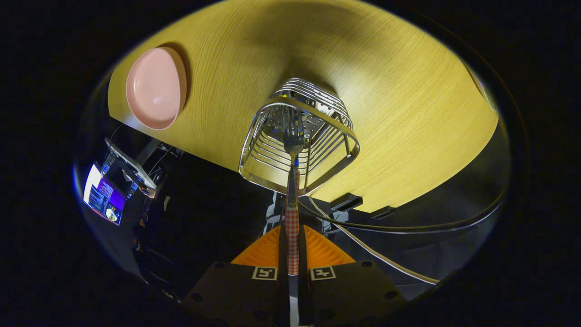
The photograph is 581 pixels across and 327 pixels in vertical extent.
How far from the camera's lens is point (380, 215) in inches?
14.97

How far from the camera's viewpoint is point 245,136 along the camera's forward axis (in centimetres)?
22.7

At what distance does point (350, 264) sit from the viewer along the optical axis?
6.4 cm

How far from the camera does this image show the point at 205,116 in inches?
7.82

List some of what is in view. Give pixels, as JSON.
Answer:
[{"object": "chrome wire cutlery holder", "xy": [254, 154]}]

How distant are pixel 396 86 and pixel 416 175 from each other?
0.732 feet

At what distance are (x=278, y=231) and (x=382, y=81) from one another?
0.214 metres

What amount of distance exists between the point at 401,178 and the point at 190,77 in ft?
1.408

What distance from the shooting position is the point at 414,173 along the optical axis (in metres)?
0.230

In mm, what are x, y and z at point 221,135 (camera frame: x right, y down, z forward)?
(-128, -68, 233)

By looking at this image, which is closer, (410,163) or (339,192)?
(410,163)

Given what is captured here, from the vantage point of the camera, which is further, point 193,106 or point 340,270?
point 193,106

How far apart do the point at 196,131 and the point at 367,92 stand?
28.6cm

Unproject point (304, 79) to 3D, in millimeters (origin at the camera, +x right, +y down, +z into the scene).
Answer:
(12, -116, 138)

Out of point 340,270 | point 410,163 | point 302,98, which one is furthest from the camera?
point 410,163

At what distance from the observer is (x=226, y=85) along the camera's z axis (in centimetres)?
15.2

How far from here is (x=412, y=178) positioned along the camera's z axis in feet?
0.802

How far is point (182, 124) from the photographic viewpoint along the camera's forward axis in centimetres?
21.6
